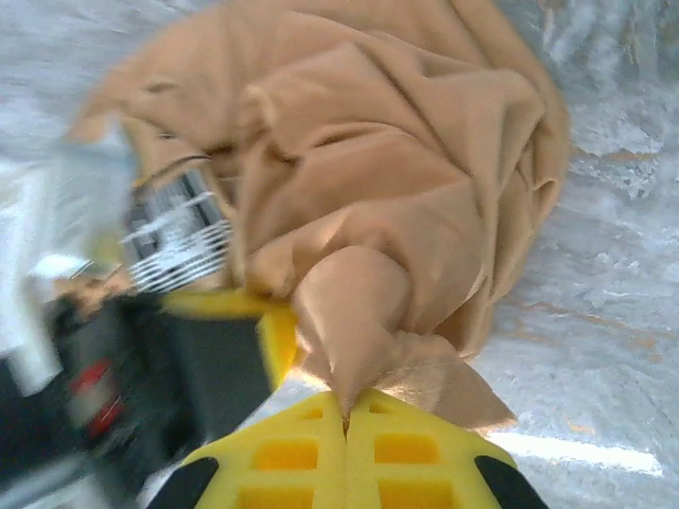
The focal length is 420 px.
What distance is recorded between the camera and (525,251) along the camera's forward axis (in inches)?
7.41

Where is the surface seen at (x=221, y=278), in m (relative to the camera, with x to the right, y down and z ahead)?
(-0.066, 0.013, 0.228)

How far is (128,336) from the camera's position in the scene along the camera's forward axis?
0.14 metres

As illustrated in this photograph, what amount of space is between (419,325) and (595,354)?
0.09 m

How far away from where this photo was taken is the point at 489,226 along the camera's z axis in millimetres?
174

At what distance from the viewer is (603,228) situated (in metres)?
0.18

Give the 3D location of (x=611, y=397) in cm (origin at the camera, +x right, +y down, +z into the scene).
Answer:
(12.0, 6.3, 18.2)

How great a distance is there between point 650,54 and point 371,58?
0.12 meters

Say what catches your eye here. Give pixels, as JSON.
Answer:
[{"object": "t-shirt", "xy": [382, 191]}]

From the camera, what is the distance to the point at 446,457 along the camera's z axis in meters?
0.06

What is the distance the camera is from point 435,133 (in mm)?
177

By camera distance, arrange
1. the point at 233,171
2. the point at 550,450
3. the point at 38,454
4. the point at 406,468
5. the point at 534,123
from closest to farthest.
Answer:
the point at 406,468 < the point at 38,454 < the point at 534,123 < the point at 550,450 < the point at 233,171

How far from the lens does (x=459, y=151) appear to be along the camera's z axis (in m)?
0.17

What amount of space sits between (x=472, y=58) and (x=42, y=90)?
374 mm

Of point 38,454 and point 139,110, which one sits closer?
point 38,454

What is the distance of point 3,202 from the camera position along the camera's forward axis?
0.12m

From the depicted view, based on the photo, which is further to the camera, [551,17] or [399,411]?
[551,17]

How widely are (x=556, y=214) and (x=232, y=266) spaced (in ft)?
0.53
